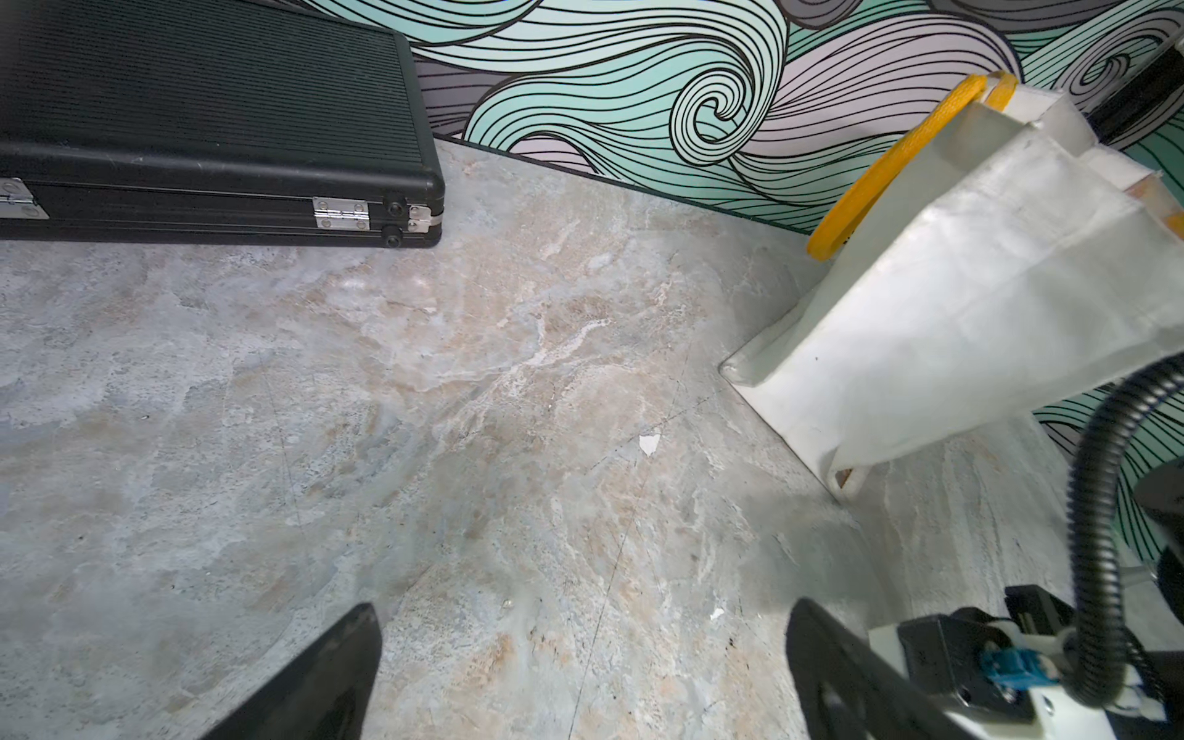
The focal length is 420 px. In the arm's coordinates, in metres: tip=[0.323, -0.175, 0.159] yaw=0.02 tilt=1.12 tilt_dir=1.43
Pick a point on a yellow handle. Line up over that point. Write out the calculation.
Yellow handle: pixel (857, 201)
Spot straight below the gripper: (492, 660)
Gap right in the image: about 0.218 m
Gap up in the image: about 0.265 m
Image right, in the arm's axes = (cos(yaw), sin(yaw)) = (cos(0.02), sin(0.02)) = (1.000, 0.020)
Image up, in the arm's axes = (-sin(yaw), cos(yaw)) = (-0.020, 1.000)
Move = gap right * image right + gap up * image up = 0.218 * (1.000, 0.020) + 0.265 * (-0.020, 1.000) = (0.213, 0.269) m
New position = tip + move = (0.323, -0.175) + (0.213, 0.269) = (0.536, 0.094) m
Distance to move = sqrt(0.213^2 + 0.269^2) = 0.343 m
Lined up to begin with (within 0.02 m)? 0.343 >= 0.02, so no
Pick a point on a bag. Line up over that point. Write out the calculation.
Bag: pixel (1001, 288)
Spot straight below the gripper: (492, 660)
Gap right in the image: about 0.258 m
Gap up in the image: about 0.169 m
Image right, in the arm's axes = (cos(yaw), sin(yaw)) = (cos(0.02), sin(0.02)) = (1.000, 0.020)
Image up, in the arm's axes = (-sin(yaw), cos(yaw)) = (-0.020, 1.000)
Move = gap right * image right + gap up * image up = 0.258 * (1.000, 0.020) + 0.169 * (-0.020, 1.000) = (0.255, 0.174) m
New position = tip + move = (0.323, -0.175) + (0.255, 0.174) = (0.578, -0.001) m
Distance to move = sqrt(0.255^2 + 0.174^2) = 0.309 m
Lined up to begin with (within 0.02 m)? 0.309 >= 0.02, so no
